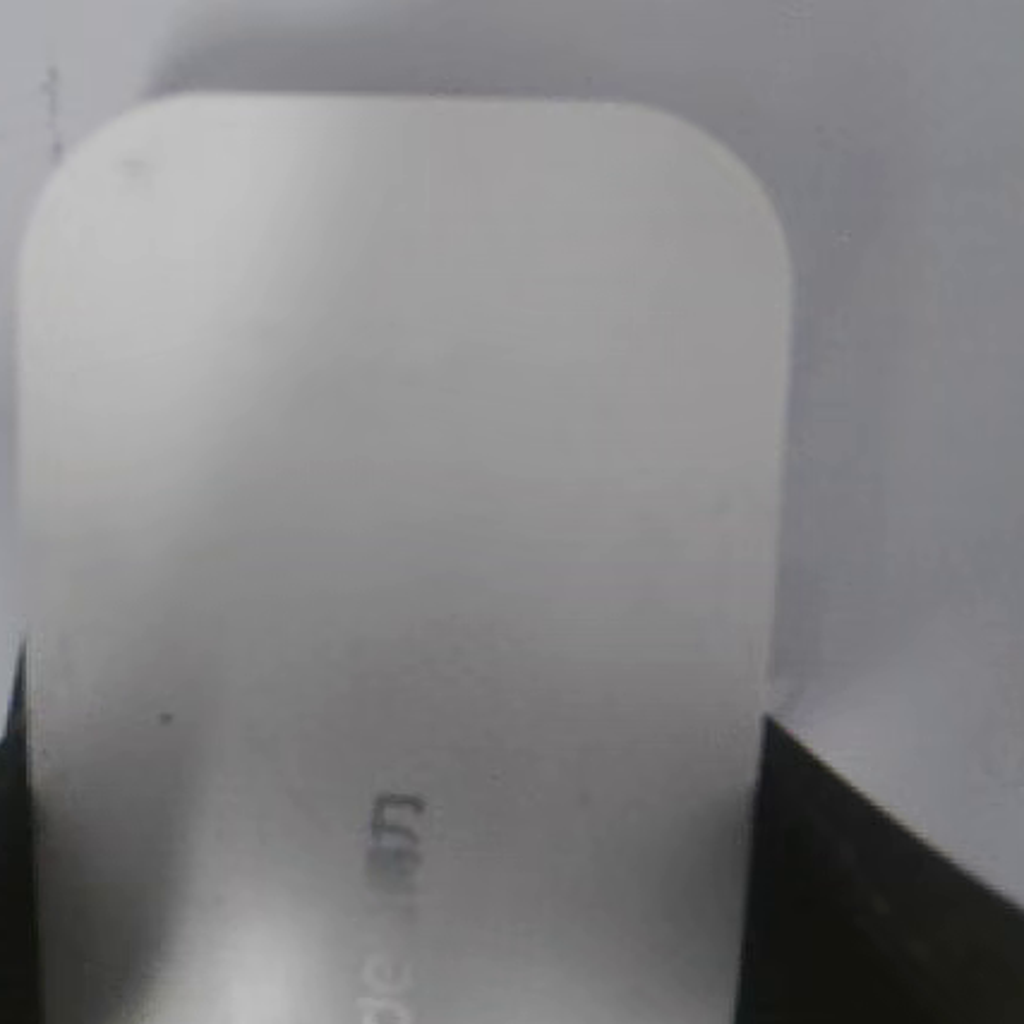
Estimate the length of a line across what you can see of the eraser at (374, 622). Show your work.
True span ≈ 6.2 cm
Edge pixels: (27, 622), (770, 622)
Apparent span = 770 - 27 = 743 px
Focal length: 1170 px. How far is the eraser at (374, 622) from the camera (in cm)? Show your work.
Distance from the camera = focal length * true span / apparent span = 1170 * 6.2 / 743 = 9.8 cm
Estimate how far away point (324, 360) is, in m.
0.096
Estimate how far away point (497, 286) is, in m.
0.095
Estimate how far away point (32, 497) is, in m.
0.097
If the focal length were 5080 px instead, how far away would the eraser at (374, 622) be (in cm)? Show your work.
Distance from the camera = focal length * true span / apparent span = 5080 * 6.2 / 743 = 42.4 cm
